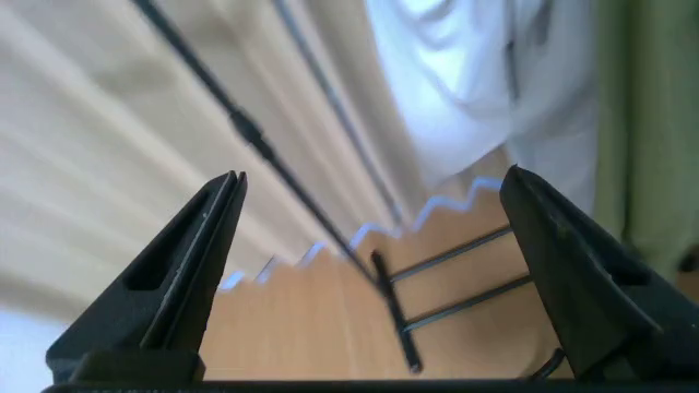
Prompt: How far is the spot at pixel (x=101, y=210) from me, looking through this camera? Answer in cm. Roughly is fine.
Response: Approximately 96 centimetres.

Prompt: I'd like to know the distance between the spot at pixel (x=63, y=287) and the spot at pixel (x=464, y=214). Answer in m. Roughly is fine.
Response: Approximately 1.47 metres.

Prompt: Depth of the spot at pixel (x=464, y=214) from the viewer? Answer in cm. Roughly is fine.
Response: Approximately 119 centimetres.

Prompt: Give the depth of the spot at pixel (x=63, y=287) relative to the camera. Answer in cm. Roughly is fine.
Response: Approximately 130 centimetres.

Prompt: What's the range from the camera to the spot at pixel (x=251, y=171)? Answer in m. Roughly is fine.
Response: Approximately 1.00 metres.

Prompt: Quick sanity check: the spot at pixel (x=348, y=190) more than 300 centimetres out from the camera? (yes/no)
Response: No.

